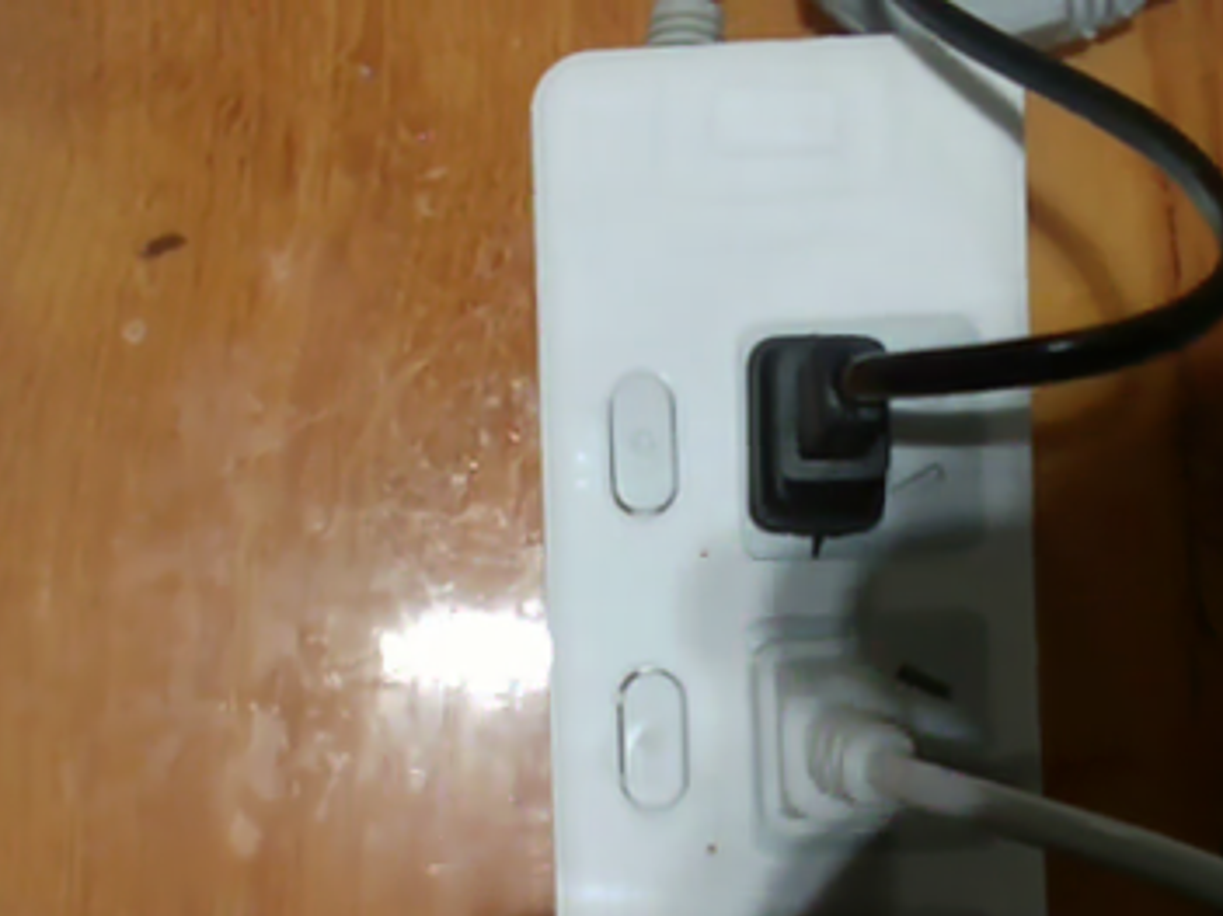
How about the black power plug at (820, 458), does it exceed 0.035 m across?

no

